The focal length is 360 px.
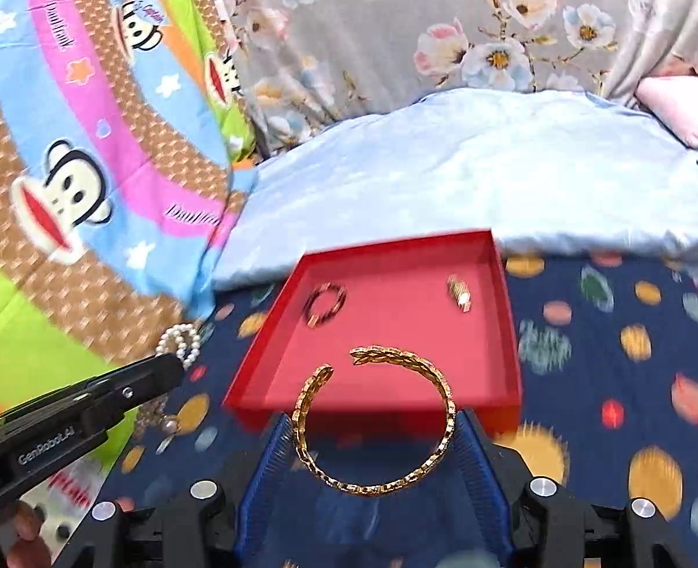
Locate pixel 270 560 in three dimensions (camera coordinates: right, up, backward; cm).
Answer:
(-6.2, -19.9, -20.2)

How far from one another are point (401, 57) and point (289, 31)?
35.6 cm

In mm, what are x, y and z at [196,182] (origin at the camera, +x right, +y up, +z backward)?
(-318, 220, -688)

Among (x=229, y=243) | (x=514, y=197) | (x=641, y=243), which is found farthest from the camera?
(x=229, y=243)

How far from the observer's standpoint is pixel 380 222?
19.82 inches

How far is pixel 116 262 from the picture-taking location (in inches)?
19.49

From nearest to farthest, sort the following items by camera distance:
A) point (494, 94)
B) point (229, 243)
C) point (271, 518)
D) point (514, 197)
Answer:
1. point (271, 518)
2. point (514, 197)
3. point (229, 243)
4. point (494, 94)

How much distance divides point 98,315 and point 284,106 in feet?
3.159

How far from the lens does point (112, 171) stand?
0.541m

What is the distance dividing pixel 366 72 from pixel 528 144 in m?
0.604

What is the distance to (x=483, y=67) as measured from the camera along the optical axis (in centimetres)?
90.5

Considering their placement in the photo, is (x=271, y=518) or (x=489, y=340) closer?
(x=271, y=518)

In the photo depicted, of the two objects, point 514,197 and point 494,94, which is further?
point 494,94

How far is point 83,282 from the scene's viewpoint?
427 mm

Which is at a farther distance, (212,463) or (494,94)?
(494,94)

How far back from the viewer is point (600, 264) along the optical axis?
35.3 cm

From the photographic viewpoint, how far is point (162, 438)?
0.339 m

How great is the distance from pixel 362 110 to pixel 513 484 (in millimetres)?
1212

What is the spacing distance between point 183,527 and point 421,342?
1.002 ft

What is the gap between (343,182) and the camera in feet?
2.228

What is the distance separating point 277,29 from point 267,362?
1065 millimetres

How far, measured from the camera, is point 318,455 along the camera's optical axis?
0.268 meters

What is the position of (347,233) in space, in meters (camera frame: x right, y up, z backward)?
(-0.002, 0.070, -0.502)
